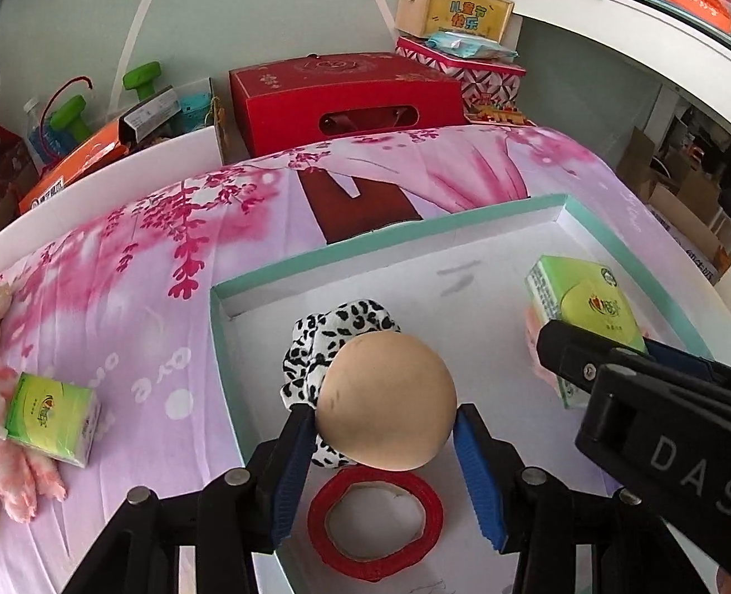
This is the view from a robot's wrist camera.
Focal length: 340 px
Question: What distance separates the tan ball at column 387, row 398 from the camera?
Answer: 11 centimeters

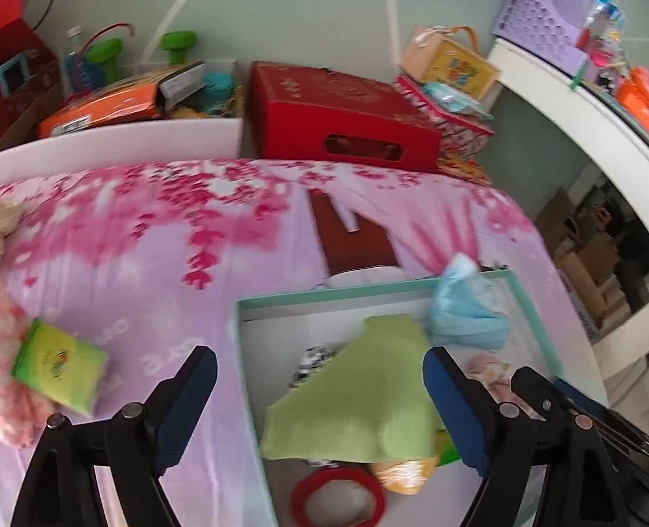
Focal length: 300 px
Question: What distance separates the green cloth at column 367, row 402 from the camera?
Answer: 15 centimeters

